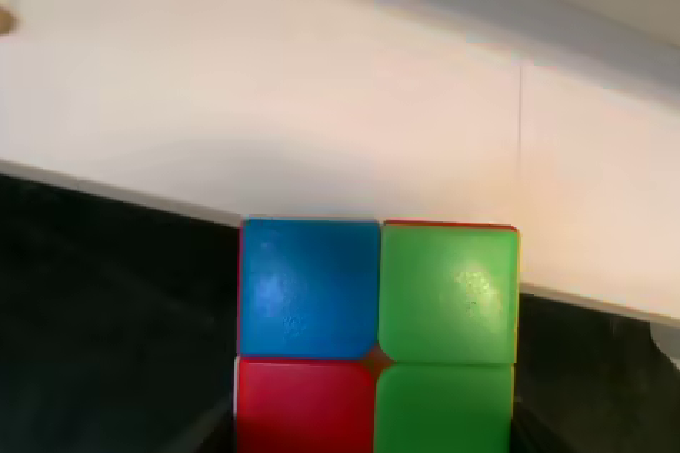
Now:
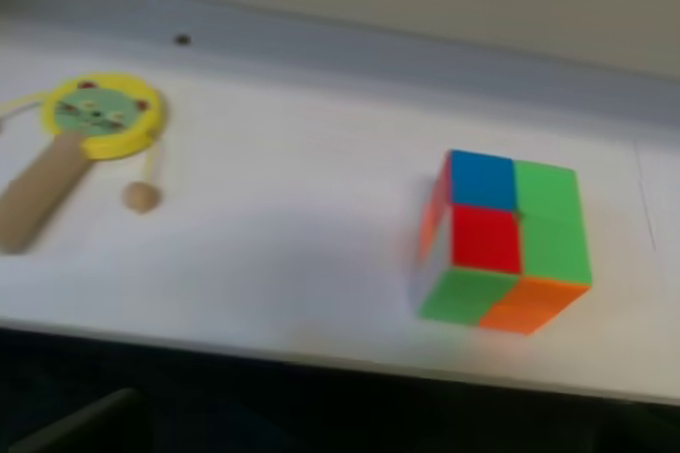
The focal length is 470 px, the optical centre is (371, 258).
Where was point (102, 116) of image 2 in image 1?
out of view
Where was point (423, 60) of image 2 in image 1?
out of view
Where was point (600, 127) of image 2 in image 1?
[504, 39]
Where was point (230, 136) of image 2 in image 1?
out of view
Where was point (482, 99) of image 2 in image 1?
out of view
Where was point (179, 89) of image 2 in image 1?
out of view
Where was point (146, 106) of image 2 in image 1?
out of view
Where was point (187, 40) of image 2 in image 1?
out of view
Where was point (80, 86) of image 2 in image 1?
out of view
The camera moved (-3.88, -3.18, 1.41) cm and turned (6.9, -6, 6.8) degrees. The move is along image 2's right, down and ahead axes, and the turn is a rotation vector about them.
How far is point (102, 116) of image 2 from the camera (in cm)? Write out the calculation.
Same point in image 1: out of view, so can't triangulate
Depth by eye ≈ 21.3 cm
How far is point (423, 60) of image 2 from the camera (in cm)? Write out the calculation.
Same point in image 1: out of view, so can't triangulate
Depth by eye ≈ 27.6 cm
